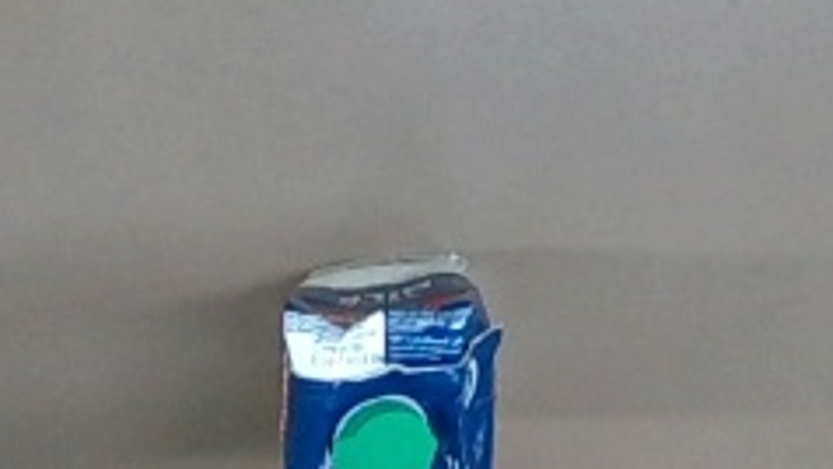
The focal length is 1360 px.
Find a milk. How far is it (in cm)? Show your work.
Pixel: (386, 425)
Edge pixels: (285, 379), (491, 379)
Size in the image = 491 - 285 = 206 px
Real size ≈ 7.1 cm
Depth = focal length · real size / size in the image = 1360 · 7.1 / 206 = 46.9 cm
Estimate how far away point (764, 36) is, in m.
0.629
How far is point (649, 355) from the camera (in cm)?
64.4
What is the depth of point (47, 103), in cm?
62.8
